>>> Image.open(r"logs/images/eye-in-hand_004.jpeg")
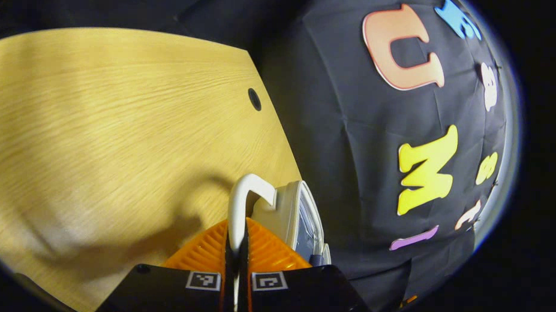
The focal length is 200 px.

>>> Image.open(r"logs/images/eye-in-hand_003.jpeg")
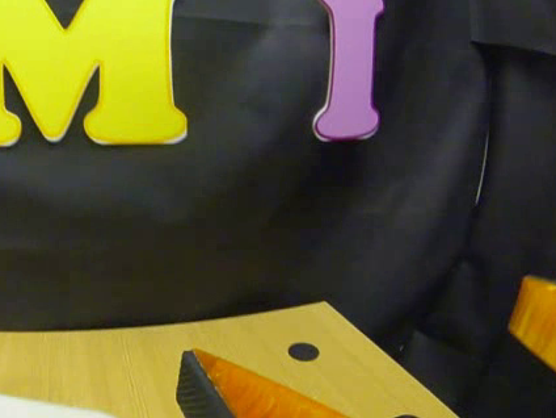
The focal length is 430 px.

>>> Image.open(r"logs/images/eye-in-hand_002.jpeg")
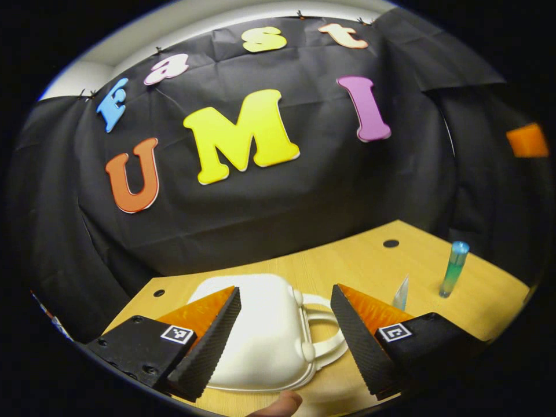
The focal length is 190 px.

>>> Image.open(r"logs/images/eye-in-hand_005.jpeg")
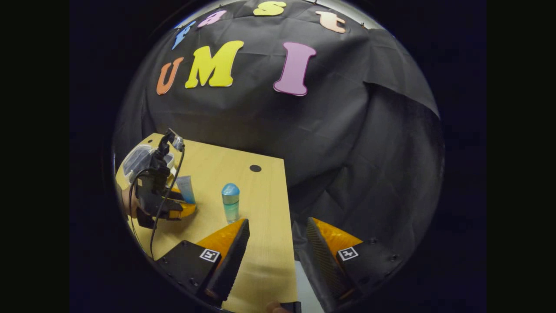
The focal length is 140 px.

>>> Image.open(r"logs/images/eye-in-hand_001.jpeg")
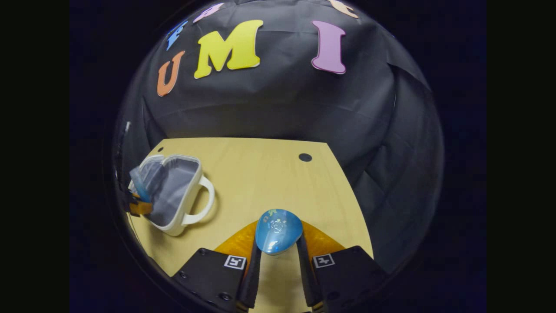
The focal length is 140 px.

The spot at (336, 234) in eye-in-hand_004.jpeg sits 70 centimetres from the camera.
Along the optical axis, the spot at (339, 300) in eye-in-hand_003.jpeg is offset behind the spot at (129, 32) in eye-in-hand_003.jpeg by 33 centimetres.
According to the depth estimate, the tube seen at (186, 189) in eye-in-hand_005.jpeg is 33 centimetres from the camera.
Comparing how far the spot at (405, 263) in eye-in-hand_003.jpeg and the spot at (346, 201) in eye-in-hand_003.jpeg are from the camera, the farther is the spot at (405, 263) in eye-in-hand_003.jpeg.
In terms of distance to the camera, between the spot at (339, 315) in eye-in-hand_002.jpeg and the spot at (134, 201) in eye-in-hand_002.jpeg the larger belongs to the spot at (134, 201) in eye-in-hand_002.jpeg.
